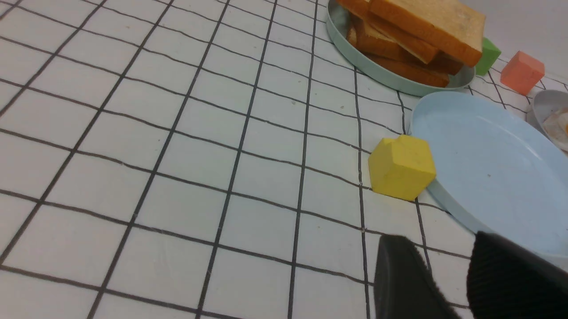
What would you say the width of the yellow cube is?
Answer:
1.8 inches
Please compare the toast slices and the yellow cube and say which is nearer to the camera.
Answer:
the yellow cube
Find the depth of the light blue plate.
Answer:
15.2 inches
